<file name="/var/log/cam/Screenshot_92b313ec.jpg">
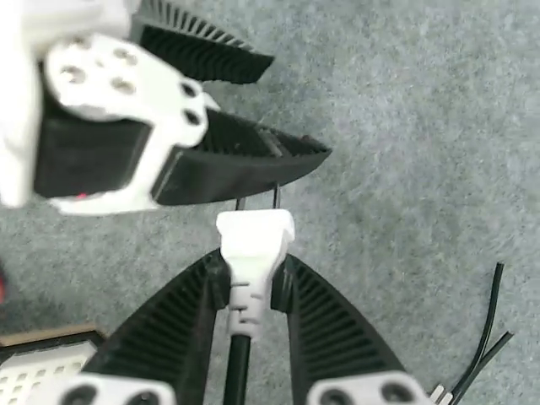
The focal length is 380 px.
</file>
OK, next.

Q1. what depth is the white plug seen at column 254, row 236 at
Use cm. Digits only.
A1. 12.5

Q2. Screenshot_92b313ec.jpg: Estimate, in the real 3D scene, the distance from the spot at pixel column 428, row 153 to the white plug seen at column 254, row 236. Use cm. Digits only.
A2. 20.1

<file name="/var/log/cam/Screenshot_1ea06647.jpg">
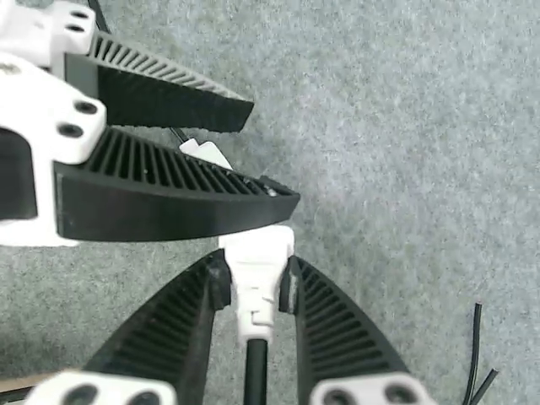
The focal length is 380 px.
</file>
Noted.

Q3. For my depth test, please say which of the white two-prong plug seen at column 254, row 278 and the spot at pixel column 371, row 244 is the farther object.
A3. spot at pixel column 371, row 244

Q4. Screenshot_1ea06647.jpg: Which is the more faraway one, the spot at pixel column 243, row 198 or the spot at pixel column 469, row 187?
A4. spot at pixel column 469, row 187

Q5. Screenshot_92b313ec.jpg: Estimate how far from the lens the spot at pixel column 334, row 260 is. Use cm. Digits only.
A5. 27.9

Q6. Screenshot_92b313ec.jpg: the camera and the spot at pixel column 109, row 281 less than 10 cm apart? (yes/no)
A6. no

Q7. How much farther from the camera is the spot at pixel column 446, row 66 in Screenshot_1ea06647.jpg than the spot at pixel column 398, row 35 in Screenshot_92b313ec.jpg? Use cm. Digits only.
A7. 7.3

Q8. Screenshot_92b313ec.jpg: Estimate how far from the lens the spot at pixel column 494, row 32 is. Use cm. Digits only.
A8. 27.2

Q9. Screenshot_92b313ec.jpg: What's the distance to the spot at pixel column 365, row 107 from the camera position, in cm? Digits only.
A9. 26.4

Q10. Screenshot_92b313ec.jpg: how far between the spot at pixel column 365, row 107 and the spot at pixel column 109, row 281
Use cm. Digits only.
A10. 20.9

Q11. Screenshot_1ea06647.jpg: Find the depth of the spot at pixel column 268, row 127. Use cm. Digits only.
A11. 29.0

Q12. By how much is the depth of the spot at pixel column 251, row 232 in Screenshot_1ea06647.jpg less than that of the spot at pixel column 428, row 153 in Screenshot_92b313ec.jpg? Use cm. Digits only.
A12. 14.6

